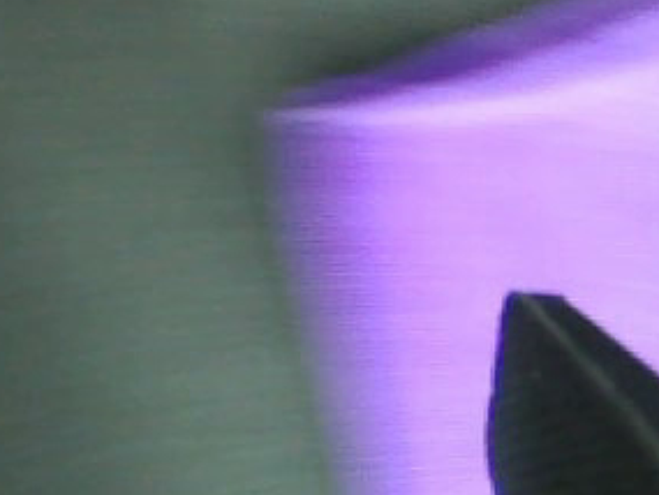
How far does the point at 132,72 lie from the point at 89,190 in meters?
0.03

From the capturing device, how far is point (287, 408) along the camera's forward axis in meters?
0.27

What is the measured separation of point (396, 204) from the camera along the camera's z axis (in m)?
0.27

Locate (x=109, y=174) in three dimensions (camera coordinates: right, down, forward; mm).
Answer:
(-49, -16, 252)

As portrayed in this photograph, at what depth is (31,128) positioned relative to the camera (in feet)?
0.81

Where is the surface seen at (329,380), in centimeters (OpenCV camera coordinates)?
(0.0, 3.0, 27.2)

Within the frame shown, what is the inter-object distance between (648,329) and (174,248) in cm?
12.1

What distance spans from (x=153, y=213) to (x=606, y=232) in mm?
112

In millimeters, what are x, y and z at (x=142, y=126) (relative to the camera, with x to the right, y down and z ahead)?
(-42, -27, 253)

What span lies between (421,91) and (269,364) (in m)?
0.07

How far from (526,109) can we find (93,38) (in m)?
0.10

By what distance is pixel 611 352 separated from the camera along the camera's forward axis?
4.26 inches

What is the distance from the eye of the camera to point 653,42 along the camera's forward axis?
0.29 m

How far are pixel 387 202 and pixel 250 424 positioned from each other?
0.196 feet

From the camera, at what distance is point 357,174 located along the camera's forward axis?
0.27 m

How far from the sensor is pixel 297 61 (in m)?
0.26

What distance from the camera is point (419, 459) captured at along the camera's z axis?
28.0 cm

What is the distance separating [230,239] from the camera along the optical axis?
0.26m
